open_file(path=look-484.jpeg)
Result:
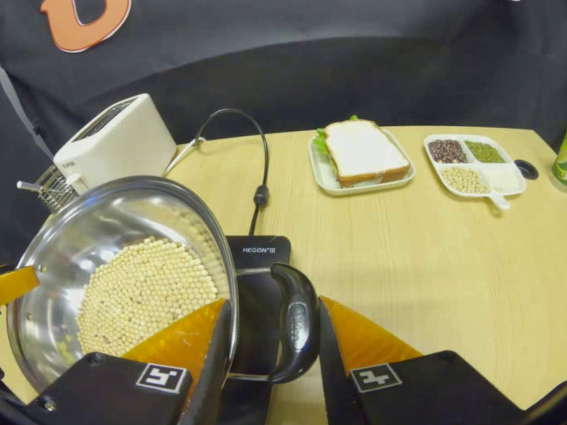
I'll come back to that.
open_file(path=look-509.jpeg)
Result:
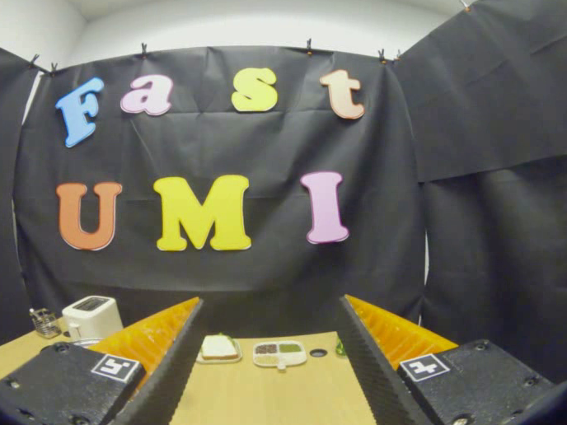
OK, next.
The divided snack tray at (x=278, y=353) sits 28.3 in from the camera.
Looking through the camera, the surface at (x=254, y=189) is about 39.8 in away.
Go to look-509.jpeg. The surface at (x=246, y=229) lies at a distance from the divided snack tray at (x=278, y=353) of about 20.8 in.
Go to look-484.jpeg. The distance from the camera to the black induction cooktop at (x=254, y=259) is 10.3 in.
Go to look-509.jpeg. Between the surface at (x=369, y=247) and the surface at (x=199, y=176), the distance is 30.6 in.
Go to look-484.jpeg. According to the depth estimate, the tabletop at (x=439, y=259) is 10.9 in from the camera.
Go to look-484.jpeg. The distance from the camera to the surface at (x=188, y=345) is 3.8 in.
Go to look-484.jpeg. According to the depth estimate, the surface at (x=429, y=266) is 10.8 in from the camera.
